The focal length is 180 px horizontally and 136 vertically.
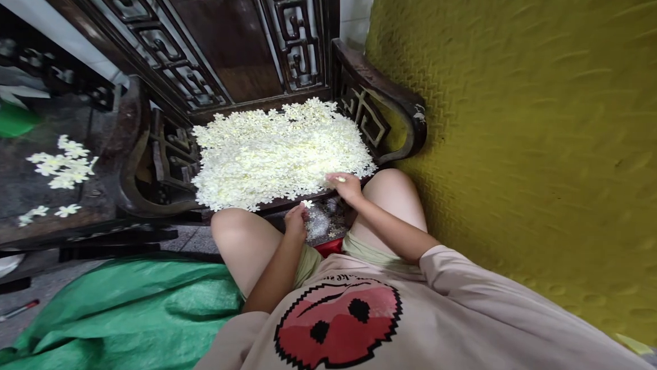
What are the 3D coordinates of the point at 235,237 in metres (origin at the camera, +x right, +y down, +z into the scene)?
(-0.210, 0.157, 0.387)

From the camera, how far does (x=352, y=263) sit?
36.8 centimetres

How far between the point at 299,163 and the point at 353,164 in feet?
0.617

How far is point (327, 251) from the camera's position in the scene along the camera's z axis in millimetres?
522

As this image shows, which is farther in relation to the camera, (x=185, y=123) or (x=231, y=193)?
(x=185, y=123)

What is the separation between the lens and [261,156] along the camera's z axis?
44.0cm

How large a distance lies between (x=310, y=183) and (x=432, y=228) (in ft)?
1.255

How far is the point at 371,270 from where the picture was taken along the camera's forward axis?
1.152 feet

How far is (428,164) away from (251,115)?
631mm

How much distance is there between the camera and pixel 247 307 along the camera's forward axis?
285mm

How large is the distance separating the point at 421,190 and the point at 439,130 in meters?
0.212

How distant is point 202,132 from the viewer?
63.3 centimetres

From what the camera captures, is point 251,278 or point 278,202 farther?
point 278,202

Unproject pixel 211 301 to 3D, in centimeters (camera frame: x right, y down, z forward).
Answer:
(-31.5, 41.2, 44.7)

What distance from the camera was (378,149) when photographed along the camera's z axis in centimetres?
57.3

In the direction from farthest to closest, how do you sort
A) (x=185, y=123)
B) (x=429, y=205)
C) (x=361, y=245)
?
(x=185, y=123) > (x=429, y=205) > (x=361, y=245)

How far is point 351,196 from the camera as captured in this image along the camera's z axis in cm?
39.0

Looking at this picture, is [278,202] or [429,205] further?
[278,202]

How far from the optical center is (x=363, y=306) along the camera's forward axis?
8.45 inches

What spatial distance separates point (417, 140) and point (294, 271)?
0.443 metres

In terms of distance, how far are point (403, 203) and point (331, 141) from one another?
1.028 ft

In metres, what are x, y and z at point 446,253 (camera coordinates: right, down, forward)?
(0.195, 0.151, 0.293)

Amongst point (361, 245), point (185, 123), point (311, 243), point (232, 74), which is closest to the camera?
point (361, 245)
